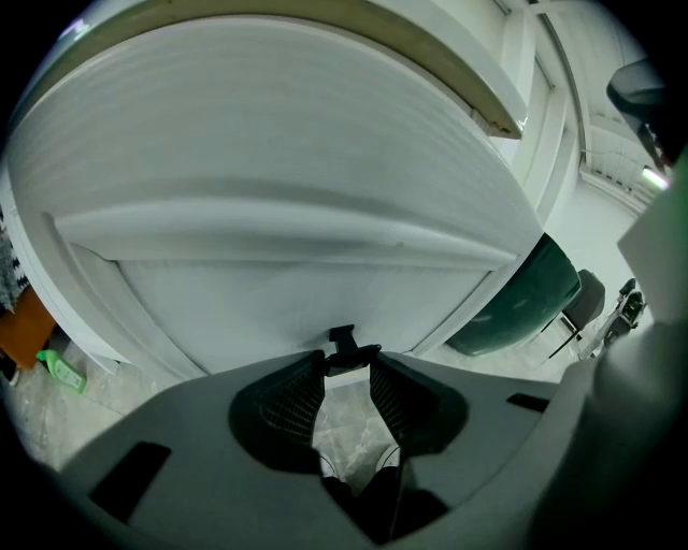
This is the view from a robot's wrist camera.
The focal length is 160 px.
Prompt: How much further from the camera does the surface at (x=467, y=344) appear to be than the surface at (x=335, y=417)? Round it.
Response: 27 centimetres

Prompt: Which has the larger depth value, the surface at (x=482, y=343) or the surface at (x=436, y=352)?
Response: the surface at (x=436, y=352)

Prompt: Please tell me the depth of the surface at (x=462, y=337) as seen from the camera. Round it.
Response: 67 centimetres

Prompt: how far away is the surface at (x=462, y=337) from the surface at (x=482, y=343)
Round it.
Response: 10 centimetres

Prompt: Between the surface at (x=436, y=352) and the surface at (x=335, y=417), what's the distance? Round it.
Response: 59 centimetres

